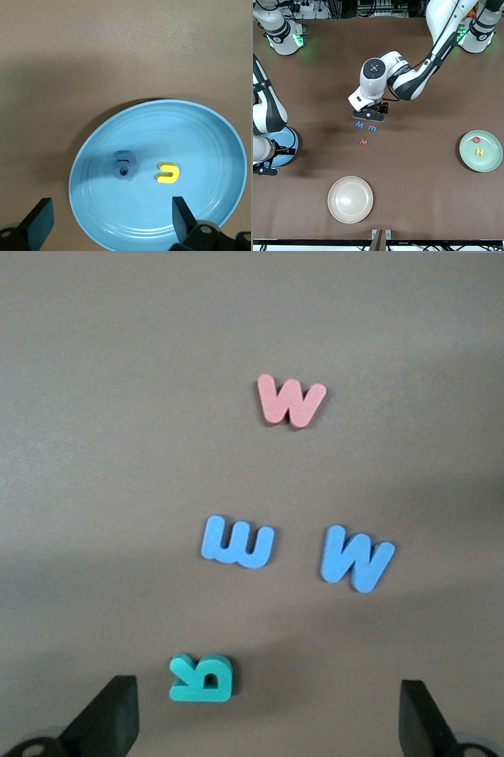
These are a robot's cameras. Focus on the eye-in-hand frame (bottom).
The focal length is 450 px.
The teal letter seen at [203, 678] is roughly 3cm across.
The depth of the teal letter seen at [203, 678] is 25cm.
